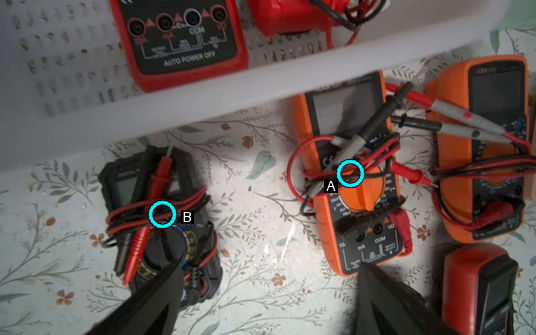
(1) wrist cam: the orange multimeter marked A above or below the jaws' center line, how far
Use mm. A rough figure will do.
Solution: up 17
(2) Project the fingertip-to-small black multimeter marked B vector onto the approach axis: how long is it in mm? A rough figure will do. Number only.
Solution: 43
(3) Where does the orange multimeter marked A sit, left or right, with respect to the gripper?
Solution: right
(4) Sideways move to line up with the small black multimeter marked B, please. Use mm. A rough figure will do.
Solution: left 75
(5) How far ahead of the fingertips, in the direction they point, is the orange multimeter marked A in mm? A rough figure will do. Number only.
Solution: 67
